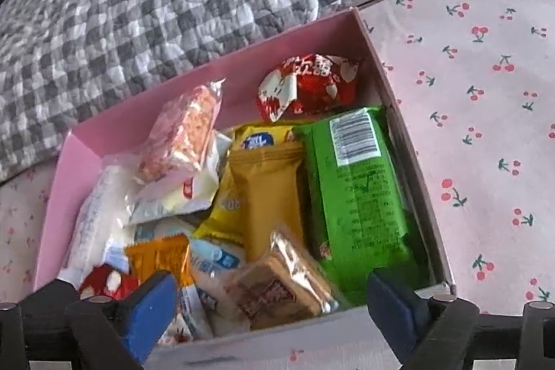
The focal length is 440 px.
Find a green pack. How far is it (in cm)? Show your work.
Position in the image: (359, 220)
Edge pixels: (307, 221), (401, 195)
Size in the image = √((401 - 307)² + (221 - 195)²) = 98 px
Physical size ≈ 4.6 cm
Distance from the camera = focal length · physical size / size in the image = 440 · 4.6 / 98 = 20.7 cm
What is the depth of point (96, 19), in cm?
37.2
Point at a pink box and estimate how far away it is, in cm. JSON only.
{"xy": [122, 127], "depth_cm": 34.1}
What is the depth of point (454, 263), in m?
0.206
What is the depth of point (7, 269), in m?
0.363
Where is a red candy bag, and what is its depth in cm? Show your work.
Position in the image: (309, 84)
Edge pixels: (258, 94), (356, 75)
Size in the image = √((356 - 258)² + (94 - 75)²) = 100 px
Physical size ≈ 6.5 cm
Distance from the camera = focal length · physical size / size in the image = 440 · 6.5 / 100 = 28.6 cm
